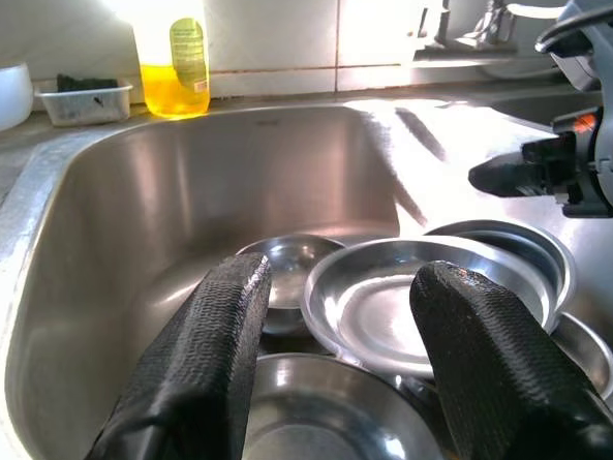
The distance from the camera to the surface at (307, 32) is 54.0 cm.
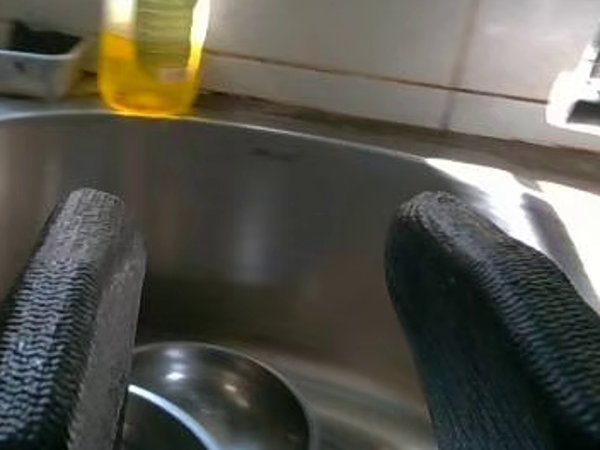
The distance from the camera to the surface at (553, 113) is 41.4 cm.
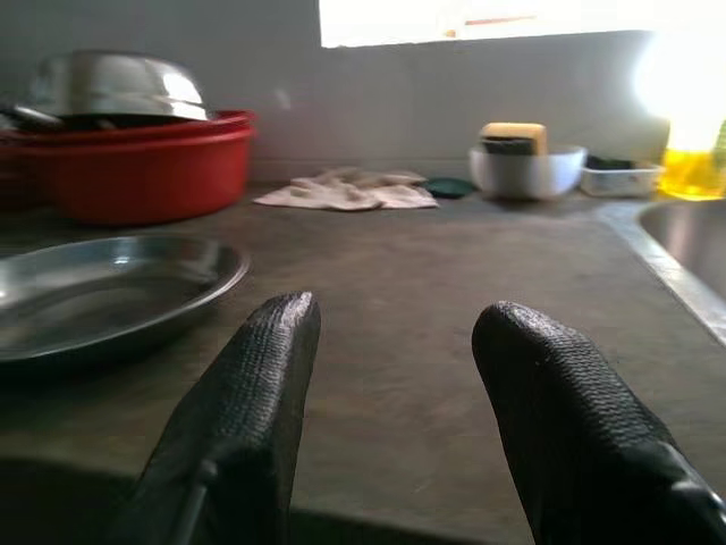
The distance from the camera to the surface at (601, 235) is 44.5 cm.
